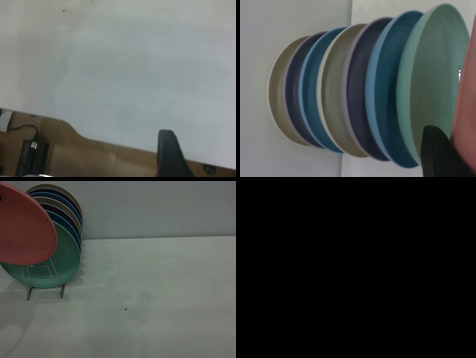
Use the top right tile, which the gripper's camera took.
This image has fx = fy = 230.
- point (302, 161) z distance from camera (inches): 16
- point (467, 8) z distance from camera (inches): 14
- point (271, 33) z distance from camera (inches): 14
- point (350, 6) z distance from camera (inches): 19
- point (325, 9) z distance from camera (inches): 17
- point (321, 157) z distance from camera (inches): 17
